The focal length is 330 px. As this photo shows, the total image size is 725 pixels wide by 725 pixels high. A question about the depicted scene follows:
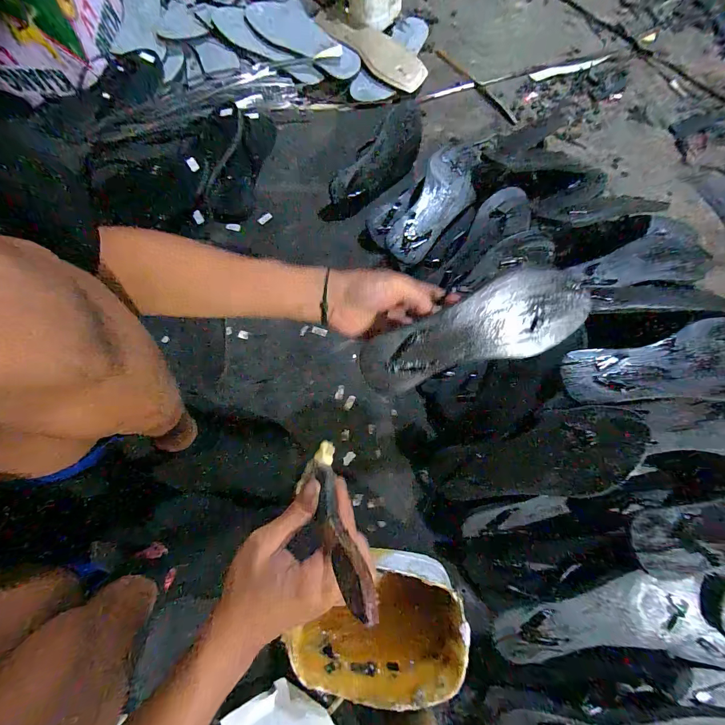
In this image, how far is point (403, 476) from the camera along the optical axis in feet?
1.572

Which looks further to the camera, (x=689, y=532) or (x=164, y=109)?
(x=164, y=109)

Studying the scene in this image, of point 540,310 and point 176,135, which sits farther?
point 176,135

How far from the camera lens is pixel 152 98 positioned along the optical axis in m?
0.630

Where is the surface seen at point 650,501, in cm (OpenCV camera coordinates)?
(31.5, 15.2, 36.4)

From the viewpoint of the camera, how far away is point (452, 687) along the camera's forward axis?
0.348m

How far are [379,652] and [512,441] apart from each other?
0.300m

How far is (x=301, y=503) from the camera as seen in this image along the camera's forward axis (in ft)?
0.908

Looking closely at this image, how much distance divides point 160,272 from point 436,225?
1.286ft

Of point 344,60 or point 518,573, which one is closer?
point 518,573

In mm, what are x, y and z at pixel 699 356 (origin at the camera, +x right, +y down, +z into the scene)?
(381, -7, 375)

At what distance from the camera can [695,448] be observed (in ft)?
1.219

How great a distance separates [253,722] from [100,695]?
10.88 inches

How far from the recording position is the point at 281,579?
249mm

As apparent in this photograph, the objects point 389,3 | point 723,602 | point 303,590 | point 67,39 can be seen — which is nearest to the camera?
point 303,590

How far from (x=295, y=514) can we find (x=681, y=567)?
1.291 ft

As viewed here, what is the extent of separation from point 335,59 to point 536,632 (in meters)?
0.965

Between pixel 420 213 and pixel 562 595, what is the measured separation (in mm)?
529

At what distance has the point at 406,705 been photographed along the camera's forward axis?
0.350 metres

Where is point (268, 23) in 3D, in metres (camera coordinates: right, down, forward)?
(-0.196, -0.710, 0.695)

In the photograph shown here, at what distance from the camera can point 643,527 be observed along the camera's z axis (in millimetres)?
359

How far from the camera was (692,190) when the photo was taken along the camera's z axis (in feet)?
2.013

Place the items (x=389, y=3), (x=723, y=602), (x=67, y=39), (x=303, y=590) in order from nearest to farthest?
(x=303, y=590) < (x=723, y=602) < (x=67, y=39) < (x=389, y=3)
